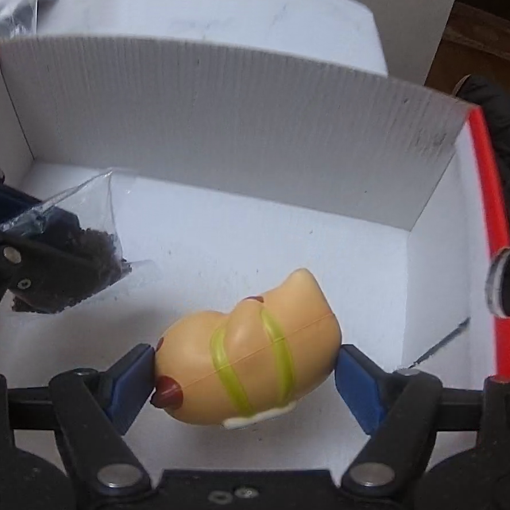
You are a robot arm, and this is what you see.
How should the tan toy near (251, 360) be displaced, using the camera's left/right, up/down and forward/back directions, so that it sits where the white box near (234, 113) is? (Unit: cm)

1 left, then 11 up, then 10 forward

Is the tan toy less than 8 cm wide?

yep

